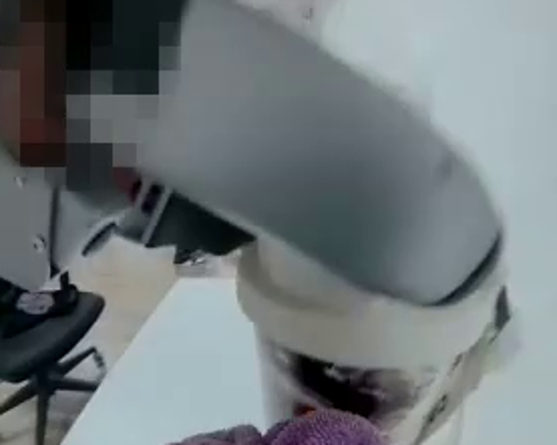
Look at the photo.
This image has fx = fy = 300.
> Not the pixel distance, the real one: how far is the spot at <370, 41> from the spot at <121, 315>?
About 194.9 centimeters, straight-line.
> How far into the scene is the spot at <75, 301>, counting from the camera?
Depth: 105.5 centimeters.
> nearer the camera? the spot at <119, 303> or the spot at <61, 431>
The spot at <61, 431> is closer.
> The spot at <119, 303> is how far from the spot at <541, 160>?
approx 225.3 centimeters
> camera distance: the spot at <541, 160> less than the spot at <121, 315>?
Yes
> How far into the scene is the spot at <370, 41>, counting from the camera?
The spot at <370, 41> sits about 98.0 centimeters away.
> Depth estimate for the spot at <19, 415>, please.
99.6 centimeters.
